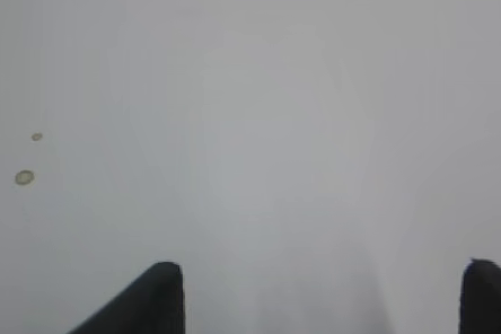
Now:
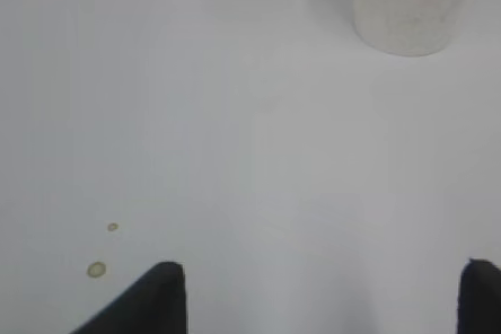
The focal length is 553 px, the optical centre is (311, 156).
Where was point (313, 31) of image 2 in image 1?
out of view
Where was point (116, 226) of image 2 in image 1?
[41, 135]
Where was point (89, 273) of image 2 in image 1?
[16, 181]
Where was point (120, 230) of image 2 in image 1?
[45, 140]
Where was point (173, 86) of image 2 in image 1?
out of view
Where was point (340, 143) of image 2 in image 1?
[263, 42]
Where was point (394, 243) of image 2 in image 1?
[321, 128]
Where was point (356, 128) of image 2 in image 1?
[278, 26]
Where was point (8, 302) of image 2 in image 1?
out of view
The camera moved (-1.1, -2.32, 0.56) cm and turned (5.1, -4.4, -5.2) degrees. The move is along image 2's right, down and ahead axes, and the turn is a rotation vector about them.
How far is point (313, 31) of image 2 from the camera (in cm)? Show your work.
Match in image 1: out of view, so can't triangulate
Depth by eye: about 29.0 cm
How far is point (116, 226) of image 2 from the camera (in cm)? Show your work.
Match in image 1: (41, 135)
Lens distortion: small
With the camera's turn undone = (41, 135) rotated by (-5.1, 4.4, 5.2) degrees = (93, 162)
Disparity in y = 162 - 226 = -64 px
Pixels from centre = 162 - 156 = 6 px
Depth = (focal length * move down - pixels from centre * move ahead) / disparity = (553 * (-2.32) - 6 * 0.56) / (-64) = (-1282.96 - 3.36) / (-64) = -1286.32 / (-64) = 20.1 cm
